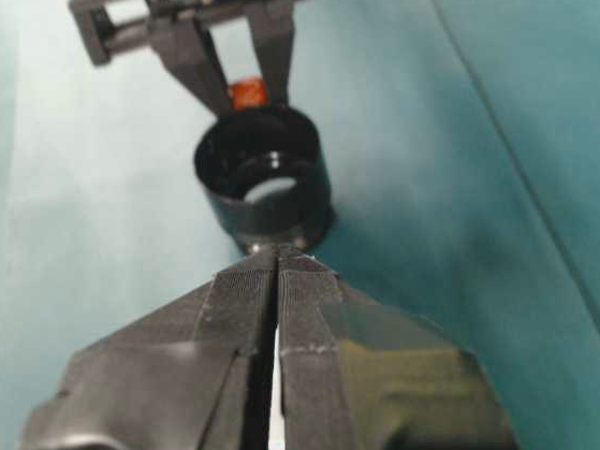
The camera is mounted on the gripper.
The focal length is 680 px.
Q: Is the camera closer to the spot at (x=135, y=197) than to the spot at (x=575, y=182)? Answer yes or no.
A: no
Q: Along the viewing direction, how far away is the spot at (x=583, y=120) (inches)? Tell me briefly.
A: Approximately 17 inches.
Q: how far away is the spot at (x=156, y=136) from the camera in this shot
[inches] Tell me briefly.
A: Its depth is about 20 inches.
